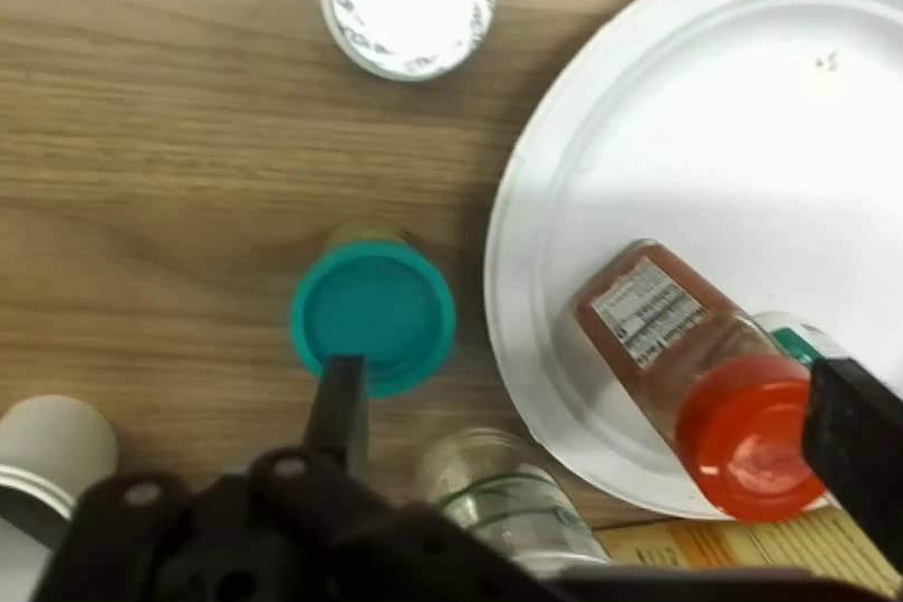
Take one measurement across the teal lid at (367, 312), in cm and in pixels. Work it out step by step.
Actual size ≈ 5.0 cm
Edges: (297, 288), (451, 342)
Size in pixels = √((451 - 297)² + (342 - 288)²) = 163 px
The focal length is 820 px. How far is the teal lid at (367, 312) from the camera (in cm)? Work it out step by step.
Depth = focal length × actual size / size in pixels = 820 × 5.0 / 163 = 25.2 cm
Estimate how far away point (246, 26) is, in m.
0.272
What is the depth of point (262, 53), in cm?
27.5
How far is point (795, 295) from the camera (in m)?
0.324
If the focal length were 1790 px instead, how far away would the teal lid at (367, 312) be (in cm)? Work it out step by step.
Depth = focal length × actual size / size in pixels = 1790 × 5.0 / 163 = 54.9 cm
